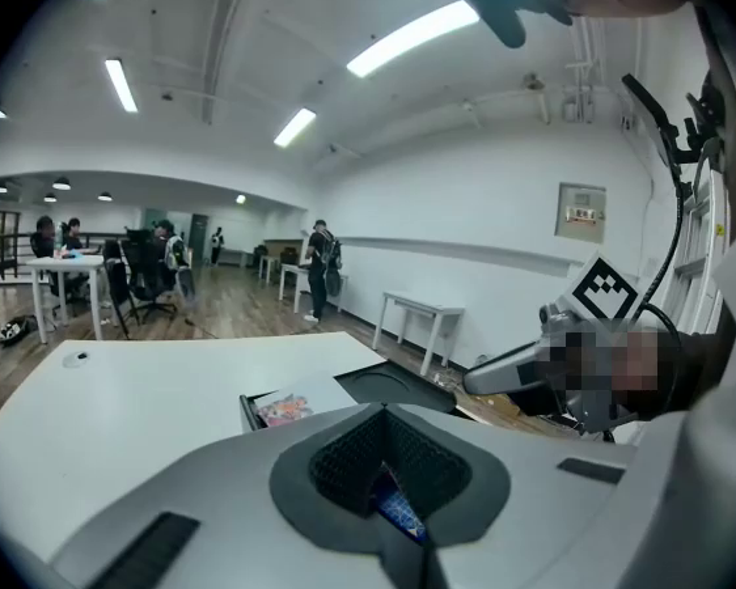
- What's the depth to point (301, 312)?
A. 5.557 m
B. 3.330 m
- B
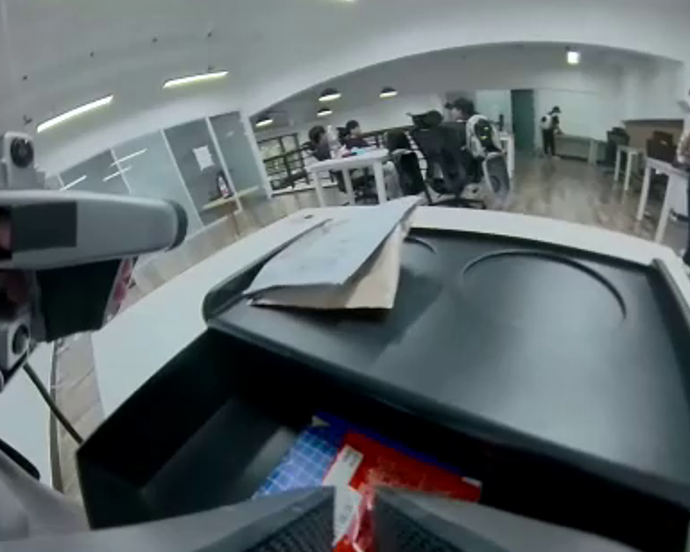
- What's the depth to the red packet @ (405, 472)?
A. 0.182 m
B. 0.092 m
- B
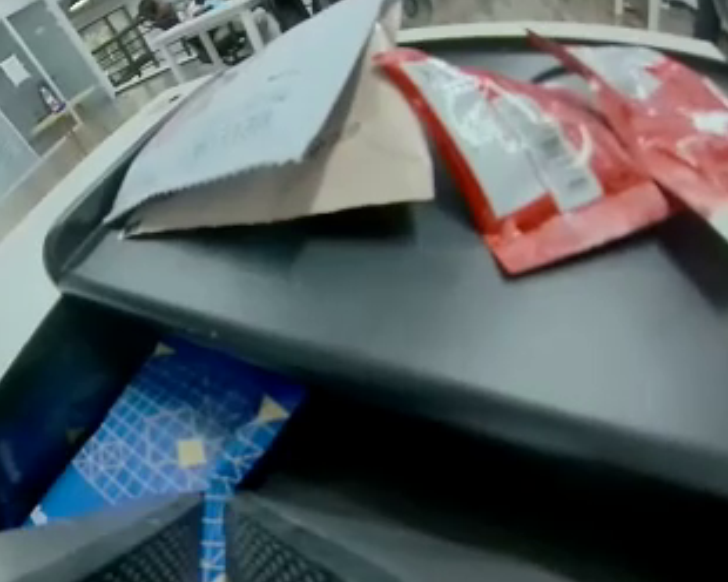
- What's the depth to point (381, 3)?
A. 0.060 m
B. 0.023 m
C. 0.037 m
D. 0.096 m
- D
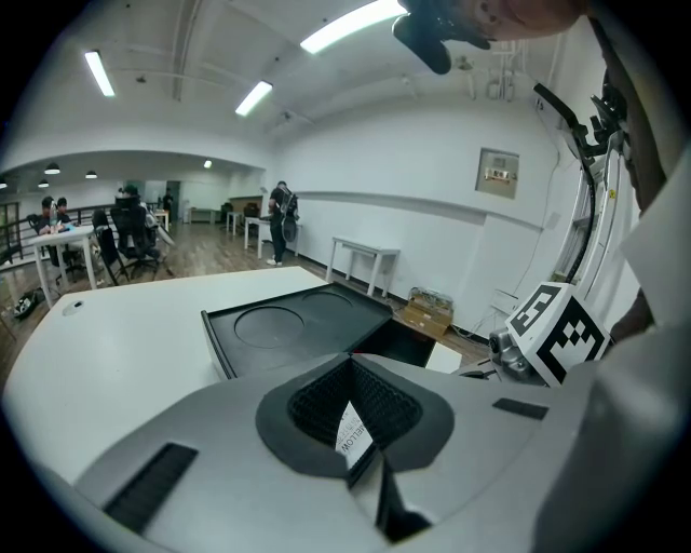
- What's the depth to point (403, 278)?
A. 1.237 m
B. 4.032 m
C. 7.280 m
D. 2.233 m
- D
